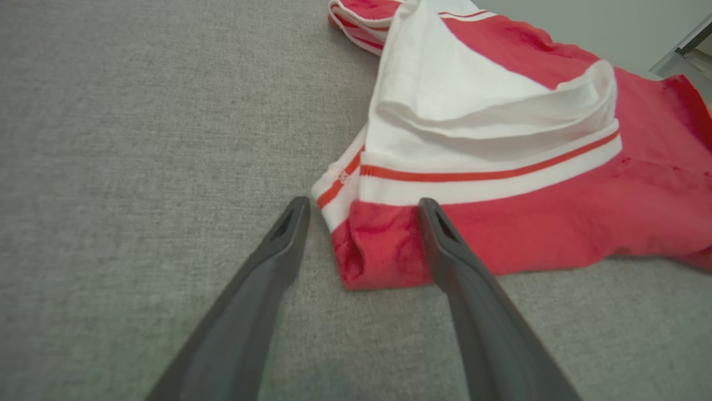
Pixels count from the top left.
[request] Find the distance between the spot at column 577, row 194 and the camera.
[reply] ~132 mm
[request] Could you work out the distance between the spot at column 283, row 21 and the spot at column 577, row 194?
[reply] ~195 mm
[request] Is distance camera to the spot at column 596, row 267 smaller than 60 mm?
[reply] nope
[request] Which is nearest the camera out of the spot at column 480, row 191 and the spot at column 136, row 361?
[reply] the spot at column 136, row 361
